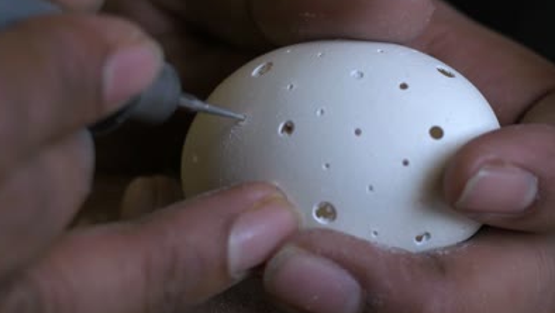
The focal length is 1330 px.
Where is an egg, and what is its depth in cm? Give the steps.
Position in the image: (345, 137)
Opposite edges: (196, 120), (495, 129)
Span in the image = √((495 − 196)² + (129 − 120)²) = 299 px
Physical span ≈ 5.6 cm
Depth = focal length × physical span ÷ span in the image = 1330 × 5.6 ÷ 299 = 24.9 cm
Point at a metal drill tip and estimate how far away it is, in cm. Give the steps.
Position in the image: (207, 107)
Opposite edges: (181, 99), (244, 119)
Span in the image = √((244 − 181)² + (119 − 99)²) = 66 px
Physical span ≈ 1.2 cm
Depth = focal length × physical span ÷ span in the image = 1330 × 1.2 ÷ 66 = 24.2 cm
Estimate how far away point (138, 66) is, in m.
0.206
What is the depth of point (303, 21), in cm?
28.2
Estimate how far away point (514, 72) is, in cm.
30.2
